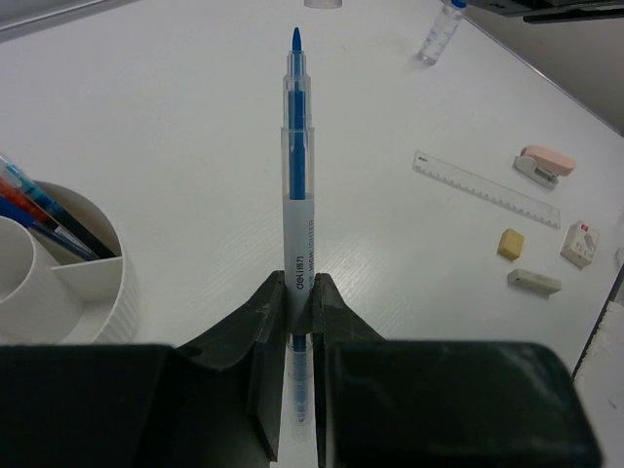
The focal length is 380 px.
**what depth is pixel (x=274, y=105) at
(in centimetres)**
47.5 centimeters

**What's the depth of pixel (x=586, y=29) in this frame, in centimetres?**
65.5 centimeters

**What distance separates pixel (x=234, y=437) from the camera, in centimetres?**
6.5 centimeters

